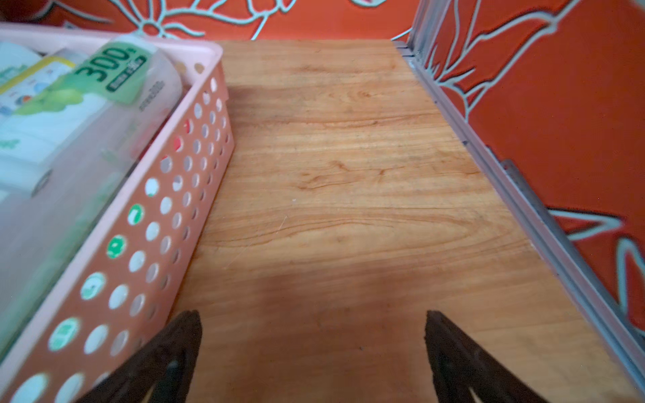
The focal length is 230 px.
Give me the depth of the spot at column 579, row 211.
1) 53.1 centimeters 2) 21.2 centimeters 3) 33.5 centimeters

2) 21.2 centimeters

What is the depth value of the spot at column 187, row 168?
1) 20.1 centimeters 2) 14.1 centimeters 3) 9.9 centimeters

2) 14.1 centimeters

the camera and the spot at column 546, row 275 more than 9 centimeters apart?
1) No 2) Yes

2) Yes

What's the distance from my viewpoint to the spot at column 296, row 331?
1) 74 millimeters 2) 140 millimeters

2) 140 millimeters

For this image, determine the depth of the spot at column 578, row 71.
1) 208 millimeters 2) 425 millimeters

1) 208 millimeters

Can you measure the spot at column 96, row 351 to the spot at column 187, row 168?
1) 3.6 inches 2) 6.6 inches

1) 3.6 inches

